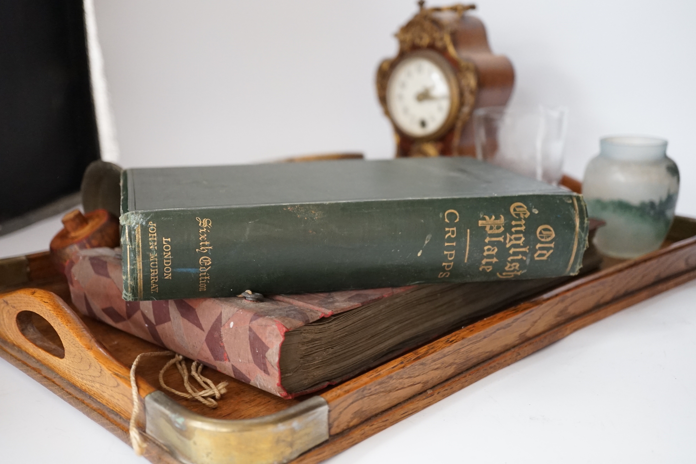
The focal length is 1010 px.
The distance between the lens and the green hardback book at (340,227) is 49 cm.
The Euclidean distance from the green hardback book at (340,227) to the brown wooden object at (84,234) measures 16 cm.
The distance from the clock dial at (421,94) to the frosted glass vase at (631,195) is 23 cm.
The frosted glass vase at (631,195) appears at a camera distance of 61 cm.
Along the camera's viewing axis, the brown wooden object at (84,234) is 57 cm out.
